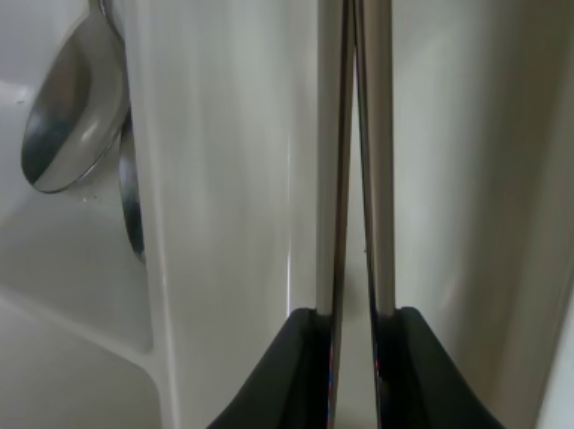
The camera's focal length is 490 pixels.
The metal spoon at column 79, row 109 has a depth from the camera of 0.175 m.
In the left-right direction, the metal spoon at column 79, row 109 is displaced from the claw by 0.102 m to the left.
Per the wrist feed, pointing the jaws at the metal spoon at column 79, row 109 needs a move up.
